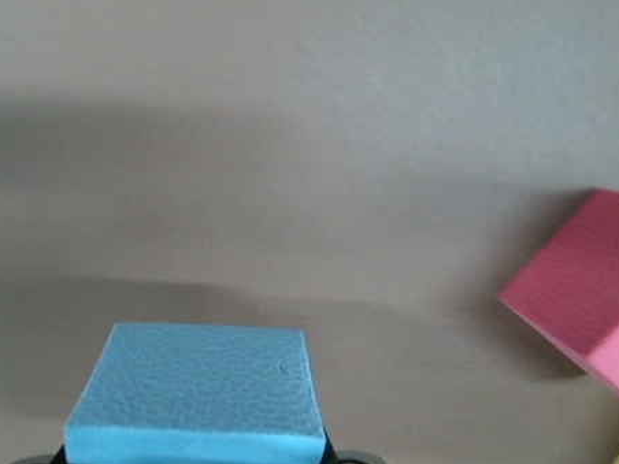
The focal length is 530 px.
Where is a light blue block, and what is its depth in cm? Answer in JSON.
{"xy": [196, 435], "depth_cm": 12.4}
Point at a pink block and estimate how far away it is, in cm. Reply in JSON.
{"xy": [595, 289], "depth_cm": 18.2}
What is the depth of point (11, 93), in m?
0.206
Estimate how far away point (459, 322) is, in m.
0.225
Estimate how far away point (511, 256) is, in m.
0.219
